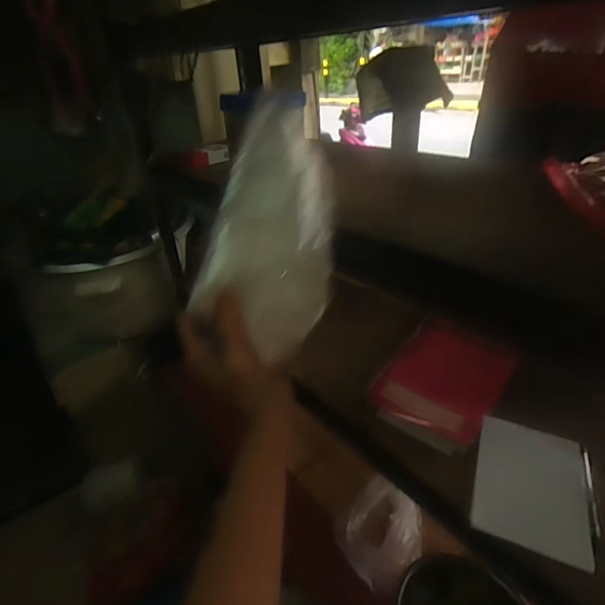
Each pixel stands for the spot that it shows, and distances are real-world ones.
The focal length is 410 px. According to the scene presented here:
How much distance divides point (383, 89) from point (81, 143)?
0.99 meters

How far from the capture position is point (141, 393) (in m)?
1.01

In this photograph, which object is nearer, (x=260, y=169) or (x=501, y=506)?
(x=260, y=169)

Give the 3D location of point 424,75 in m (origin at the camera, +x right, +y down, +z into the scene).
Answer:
(0.393, -0.744, 1.313)

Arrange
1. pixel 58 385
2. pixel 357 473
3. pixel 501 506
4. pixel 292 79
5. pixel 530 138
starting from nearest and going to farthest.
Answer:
1. pixel 501 506
2. pixel 357 473
3. pixel 58 385
4. pixel 292 79
5. pixel 530 138

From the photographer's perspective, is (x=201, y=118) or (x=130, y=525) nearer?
(x=201, y=118)

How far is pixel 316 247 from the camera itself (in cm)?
35.1

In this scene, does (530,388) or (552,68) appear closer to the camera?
(530,388)

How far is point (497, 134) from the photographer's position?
4.969 feet

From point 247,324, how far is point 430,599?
458 mm

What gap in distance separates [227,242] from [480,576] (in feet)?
1.75

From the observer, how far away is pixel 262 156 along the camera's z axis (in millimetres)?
324

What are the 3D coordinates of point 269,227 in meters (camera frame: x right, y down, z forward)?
(-0.028, -0.063, 0.329)

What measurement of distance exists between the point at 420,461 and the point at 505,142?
4.552ft

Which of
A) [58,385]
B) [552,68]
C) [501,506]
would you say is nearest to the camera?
[501,506]

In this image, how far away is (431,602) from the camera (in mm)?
553

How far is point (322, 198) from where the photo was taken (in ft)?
1.17

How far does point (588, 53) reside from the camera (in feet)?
3.93

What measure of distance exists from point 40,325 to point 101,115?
0.66m

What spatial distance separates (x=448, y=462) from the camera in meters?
0.53

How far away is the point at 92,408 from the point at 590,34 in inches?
65.41

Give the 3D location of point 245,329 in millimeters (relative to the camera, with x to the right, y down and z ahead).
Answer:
(-46, 20, 328)

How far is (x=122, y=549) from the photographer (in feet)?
3.43
